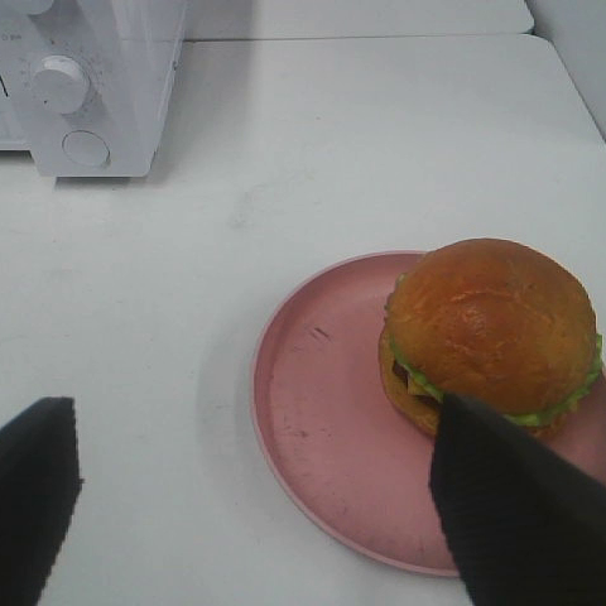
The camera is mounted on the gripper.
By how much, and which way, is the pink plate at (330, 418) off to the side of the gripper? [centimetres] Answer: 5.1 cm right, roughly.
Along the approach vector, what's the offset from the TCP to the pink plate at (330, 418)? [centimetres] Answer: Looks like 22.4 cm.
